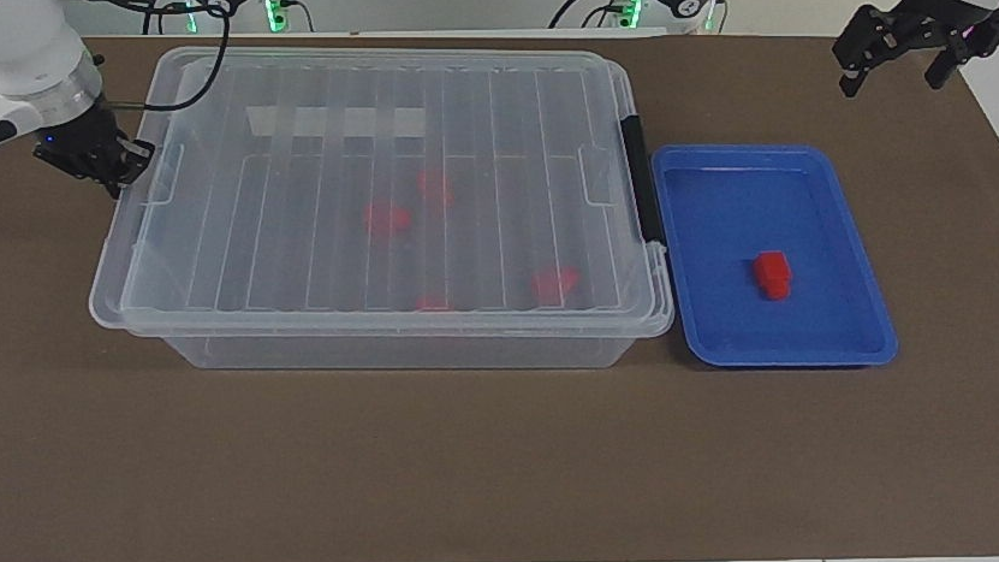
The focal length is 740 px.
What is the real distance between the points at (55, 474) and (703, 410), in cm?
75.2
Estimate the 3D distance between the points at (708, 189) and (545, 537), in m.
0.53
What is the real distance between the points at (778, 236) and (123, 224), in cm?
84.2
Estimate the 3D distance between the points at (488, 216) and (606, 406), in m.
0.28
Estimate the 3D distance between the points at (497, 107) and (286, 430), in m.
0.46
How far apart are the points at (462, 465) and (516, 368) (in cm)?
13.3
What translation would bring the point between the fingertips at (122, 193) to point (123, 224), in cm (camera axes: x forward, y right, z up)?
-3.8, 1.9, -3.4
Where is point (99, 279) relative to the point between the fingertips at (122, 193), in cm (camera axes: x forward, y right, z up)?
-8.1, 1.3, -8.9
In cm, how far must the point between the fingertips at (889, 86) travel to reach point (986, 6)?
19.7
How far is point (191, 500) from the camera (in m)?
0.82
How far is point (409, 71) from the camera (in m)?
0.96
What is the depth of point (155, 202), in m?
0.84
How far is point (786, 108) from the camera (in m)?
1.17
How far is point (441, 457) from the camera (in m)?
0.85
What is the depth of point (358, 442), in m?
0.86
